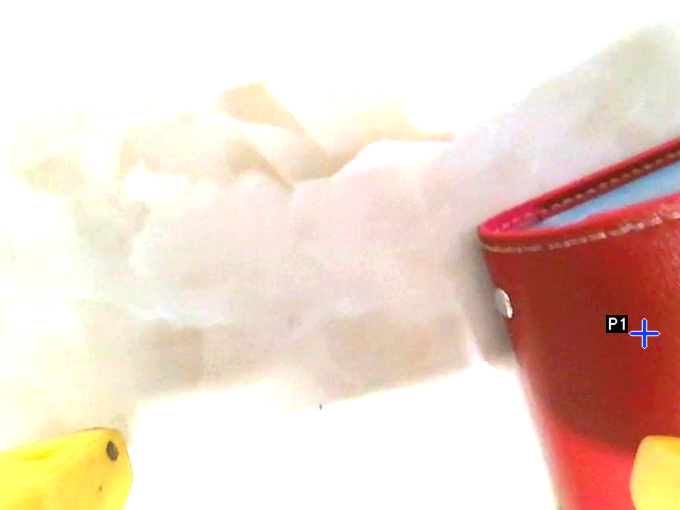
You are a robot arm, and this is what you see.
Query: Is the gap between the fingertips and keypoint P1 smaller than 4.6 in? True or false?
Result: True
